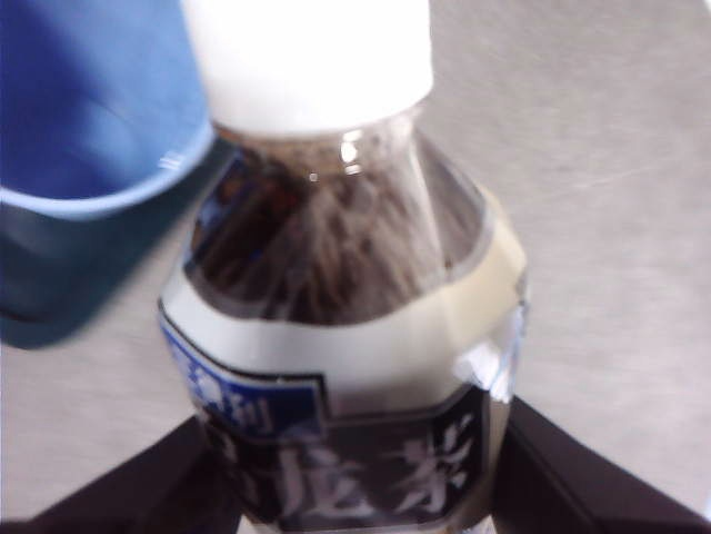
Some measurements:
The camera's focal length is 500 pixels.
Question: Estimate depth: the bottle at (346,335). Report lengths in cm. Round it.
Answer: 6 centimeters

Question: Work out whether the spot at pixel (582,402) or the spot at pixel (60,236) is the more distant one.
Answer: The spot at pixel (582,402)

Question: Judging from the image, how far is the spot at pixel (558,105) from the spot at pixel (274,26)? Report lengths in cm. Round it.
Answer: 38 centimeters

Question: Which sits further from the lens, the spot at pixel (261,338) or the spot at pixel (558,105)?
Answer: The spot at pixel (558,105)

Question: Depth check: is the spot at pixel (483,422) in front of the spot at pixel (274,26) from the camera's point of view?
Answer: No

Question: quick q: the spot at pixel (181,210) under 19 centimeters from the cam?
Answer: No

